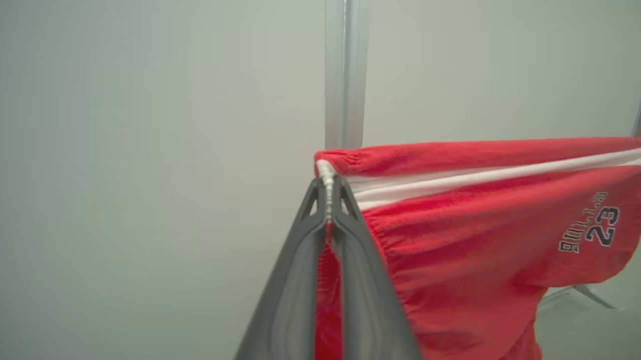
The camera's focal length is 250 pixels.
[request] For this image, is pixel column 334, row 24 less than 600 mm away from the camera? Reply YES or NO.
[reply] YES
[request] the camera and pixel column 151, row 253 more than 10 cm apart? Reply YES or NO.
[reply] YES
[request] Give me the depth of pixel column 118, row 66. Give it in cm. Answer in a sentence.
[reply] The distance from the camera to pixel column 118, row 66 is 25.7 cm.
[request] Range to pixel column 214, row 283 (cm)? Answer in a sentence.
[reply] From the viewpoint of this photo, pixel column 214, row 283 is 35.5 cm away.
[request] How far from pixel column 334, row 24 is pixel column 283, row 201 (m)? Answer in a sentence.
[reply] The direct distance between pixel column 283, row 201 and pixel column 334, row 24 works out to 0.265 m.
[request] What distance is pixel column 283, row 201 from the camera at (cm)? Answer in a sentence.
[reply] Seen from the camera, pixel column 283, row 201 lies at a depth of 37.0 cm.
